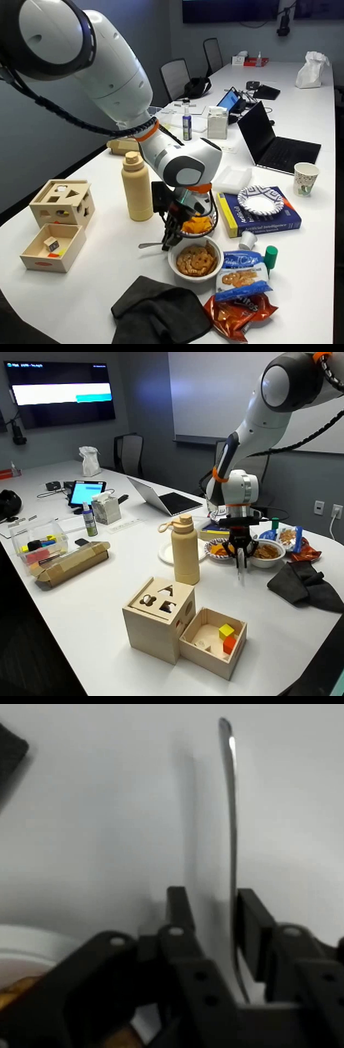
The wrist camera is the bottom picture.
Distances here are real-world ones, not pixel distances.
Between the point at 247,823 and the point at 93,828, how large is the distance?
77 mm

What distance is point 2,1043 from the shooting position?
0.261ft

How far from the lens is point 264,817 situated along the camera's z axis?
0.660 feet

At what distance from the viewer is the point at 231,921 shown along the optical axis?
179mm

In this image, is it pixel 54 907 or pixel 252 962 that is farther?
pixel 54 907

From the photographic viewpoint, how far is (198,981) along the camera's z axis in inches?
3.80

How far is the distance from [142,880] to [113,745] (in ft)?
0.24

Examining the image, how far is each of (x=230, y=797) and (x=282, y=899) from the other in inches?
2.19

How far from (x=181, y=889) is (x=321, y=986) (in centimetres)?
7.5

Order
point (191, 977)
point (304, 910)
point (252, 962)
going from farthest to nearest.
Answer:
point (304, 910) > point (252, 962) > point (191, 977)

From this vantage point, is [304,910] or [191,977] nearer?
[191,977]

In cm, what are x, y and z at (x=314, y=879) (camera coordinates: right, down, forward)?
(6.7, 0.1, 19.8)

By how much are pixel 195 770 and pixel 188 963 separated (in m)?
0.12

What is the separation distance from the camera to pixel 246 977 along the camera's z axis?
196 mm

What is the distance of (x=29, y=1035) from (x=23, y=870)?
133 mm

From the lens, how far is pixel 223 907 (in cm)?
19.8

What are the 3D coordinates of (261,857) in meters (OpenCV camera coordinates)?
(0.043, -0.009, 0.200)

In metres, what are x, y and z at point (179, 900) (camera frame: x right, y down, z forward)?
(0.003, 0.009, 0.154)

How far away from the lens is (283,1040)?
8.9 centimetres

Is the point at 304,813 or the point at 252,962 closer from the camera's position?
the point at 252,962

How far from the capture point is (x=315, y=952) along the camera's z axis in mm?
120

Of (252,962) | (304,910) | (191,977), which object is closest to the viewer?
(191,977)

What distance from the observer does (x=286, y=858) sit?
0.654 feet
